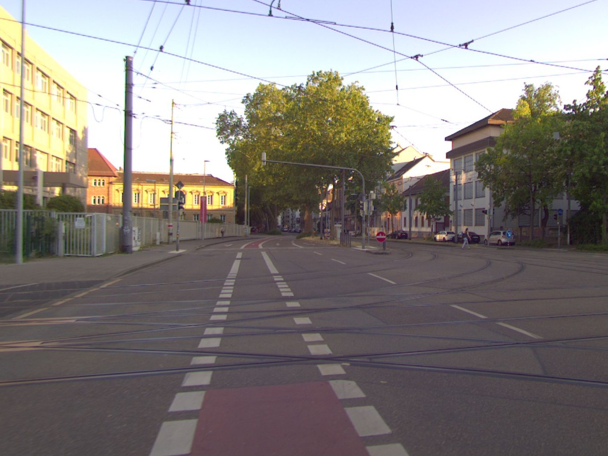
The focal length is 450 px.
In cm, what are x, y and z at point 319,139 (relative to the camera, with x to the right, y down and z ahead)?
(146, -726, 3848)

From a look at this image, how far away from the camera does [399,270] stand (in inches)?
655

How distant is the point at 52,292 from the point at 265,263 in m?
9.44

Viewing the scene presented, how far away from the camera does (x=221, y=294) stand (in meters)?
10.7

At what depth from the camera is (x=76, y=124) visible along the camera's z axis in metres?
69.9

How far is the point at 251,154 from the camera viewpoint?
5978 cm

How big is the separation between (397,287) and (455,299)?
92.4 inches

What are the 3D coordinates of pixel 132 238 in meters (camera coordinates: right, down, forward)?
(-9.31, 0.57, 26.03)

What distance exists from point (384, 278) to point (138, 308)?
747 cm

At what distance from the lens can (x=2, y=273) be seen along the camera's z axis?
15316 millimetres

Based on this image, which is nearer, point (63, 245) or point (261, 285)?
point (261, 285)

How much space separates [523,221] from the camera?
57.6 metres

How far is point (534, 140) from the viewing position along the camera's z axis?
3979cm

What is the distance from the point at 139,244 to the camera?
30.6 m

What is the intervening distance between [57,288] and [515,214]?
51.2 m

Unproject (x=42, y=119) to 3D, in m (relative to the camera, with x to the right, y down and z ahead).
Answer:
(-31.87, -12.94, 59.27)

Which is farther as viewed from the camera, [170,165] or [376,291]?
[170,165]

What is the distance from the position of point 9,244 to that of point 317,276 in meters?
14.5

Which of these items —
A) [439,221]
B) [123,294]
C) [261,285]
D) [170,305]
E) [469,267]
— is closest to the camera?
[170,305]

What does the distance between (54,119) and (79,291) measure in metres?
58.8

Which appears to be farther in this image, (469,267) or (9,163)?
(9,163)

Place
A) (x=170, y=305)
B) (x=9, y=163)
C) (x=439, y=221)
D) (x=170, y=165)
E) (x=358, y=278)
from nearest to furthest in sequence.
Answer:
(x=170, y=305)
(x=358, y=278)
(x=170, y=165)
(x=9, y=163)
(x=439, y=221)

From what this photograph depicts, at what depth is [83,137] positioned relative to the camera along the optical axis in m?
73.4
